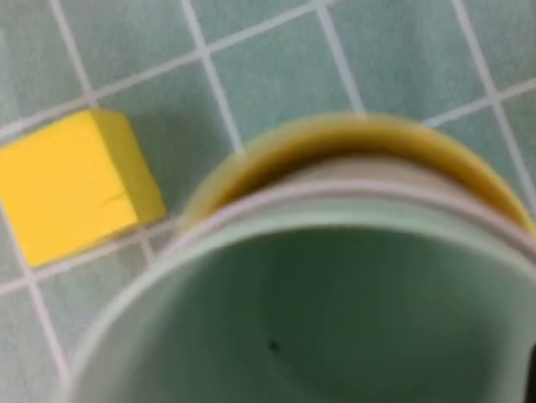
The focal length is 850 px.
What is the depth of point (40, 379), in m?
0.295
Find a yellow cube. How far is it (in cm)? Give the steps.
Position in the image: (73, 185)
Endpoints: (7, 214), (141, 155)
Span in the image = sqrt((141 - 7)^2 + (214 - 155)^2) = 146 px
Real span: about 4.8 cm
Depth = focal length * real span / span in the image = 850 * 4.8 / 146 = 27.9 cm
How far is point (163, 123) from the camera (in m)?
0.294
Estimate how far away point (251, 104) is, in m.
0.291
